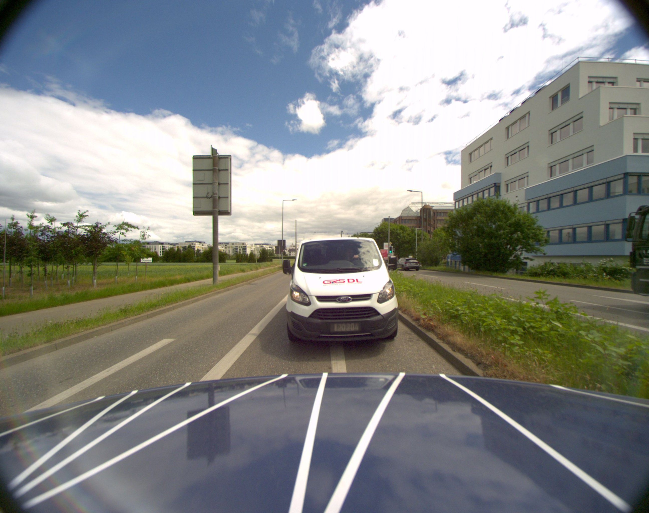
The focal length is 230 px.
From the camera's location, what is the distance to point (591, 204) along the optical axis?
67.2 feet

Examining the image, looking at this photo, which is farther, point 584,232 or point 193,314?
point 584,232

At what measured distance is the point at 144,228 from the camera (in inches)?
769

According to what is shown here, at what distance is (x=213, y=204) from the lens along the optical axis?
12.6 metres

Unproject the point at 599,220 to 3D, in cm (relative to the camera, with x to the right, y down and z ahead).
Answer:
(2385, -334, 1987)

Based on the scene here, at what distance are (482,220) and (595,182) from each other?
13.8 meters

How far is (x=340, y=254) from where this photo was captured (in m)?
4.54

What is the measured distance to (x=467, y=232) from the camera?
18.3m

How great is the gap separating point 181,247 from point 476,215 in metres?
78.8

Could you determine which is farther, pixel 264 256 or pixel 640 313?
pixel 264 256

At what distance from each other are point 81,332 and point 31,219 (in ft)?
81.2

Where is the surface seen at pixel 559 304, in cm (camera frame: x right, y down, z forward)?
(772, 149, 753)

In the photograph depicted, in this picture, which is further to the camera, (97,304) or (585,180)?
(585,180)

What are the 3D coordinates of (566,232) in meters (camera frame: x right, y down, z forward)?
(28.58, -3.13, 27.04)

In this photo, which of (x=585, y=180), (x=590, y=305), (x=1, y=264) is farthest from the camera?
(x=585, y=180)

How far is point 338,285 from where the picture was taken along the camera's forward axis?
3707mm

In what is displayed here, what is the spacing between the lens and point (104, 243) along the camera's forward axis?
16.9m

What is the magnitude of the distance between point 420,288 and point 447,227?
1541cm

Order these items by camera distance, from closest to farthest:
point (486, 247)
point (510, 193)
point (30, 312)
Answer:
point (30, 312) → point (486, 247) → point (510, 193)

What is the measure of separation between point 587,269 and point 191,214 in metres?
25.7

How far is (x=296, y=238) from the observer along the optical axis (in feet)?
191

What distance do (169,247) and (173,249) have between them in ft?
4.23

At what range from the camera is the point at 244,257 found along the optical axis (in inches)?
3133
